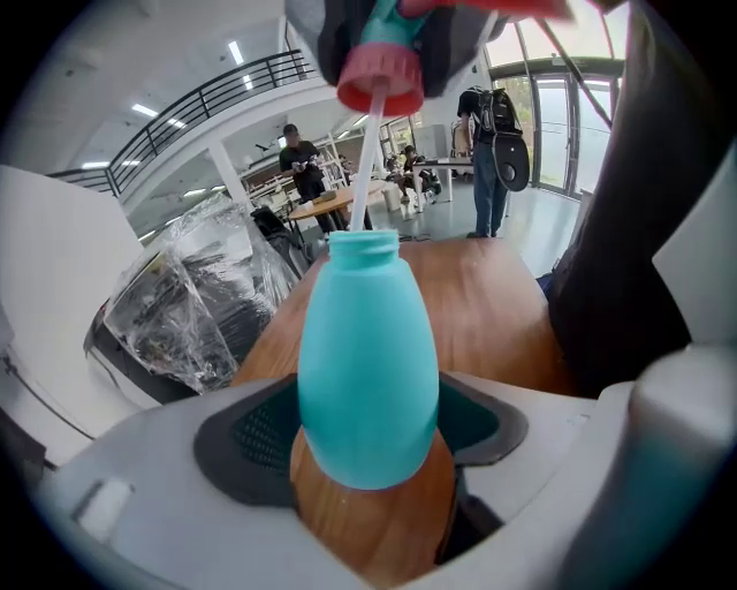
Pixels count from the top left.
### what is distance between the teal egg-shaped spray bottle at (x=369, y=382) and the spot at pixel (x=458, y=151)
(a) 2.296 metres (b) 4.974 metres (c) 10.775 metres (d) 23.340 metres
b

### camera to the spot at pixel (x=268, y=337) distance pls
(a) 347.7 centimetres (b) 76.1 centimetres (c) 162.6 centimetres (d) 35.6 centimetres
d

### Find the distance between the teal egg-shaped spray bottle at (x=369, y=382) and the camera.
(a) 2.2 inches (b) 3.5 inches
a

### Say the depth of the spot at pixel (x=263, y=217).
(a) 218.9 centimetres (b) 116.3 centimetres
b

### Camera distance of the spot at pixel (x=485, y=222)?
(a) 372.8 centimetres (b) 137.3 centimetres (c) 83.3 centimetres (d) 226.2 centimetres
b

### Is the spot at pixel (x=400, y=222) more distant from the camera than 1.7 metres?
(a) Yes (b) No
a

